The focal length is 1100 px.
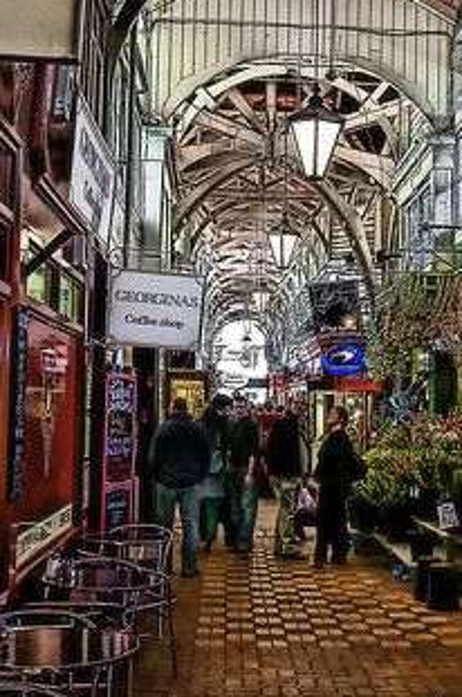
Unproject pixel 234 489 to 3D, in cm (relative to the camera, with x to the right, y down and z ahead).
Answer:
(5, 163, 1284)

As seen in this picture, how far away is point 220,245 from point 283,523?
78.5ft

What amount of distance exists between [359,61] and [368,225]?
8.47m

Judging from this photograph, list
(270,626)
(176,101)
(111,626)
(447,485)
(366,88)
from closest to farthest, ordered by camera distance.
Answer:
1. (111,626)
2. (270,626)
3. (447,485)
4. (176,101)
5. (366,88)

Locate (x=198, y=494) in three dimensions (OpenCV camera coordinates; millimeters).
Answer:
(-309, 1409, 10777)

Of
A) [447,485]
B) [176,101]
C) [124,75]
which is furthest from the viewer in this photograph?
[176,101]

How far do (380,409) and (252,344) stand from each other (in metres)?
47.0

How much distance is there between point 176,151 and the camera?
762 inches

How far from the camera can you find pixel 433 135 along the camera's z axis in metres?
14.8

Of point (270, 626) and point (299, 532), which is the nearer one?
point (270, 626)

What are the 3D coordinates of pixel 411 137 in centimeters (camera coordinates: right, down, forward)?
(287, -335, 1729)

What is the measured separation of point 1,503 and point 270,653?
244cm

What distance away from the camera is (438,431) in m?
11.8

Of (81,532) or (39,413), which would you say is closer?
(39,413)

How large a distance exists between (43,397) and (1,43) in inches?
196

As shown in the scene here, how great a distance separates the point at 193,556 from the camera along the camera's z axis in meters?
10.7

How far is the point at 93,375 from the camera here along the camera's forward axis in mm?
10293

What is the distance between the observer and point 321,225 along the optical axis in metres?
27.0

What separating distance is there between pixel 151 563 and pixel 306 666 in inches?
54.7

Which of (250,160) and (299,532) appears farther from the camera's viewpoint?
(250,160)

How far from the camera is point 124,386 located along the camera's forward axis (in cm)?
1093

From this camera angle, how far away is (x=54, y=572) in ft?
22.1

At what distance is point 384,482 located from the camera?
1177 cm
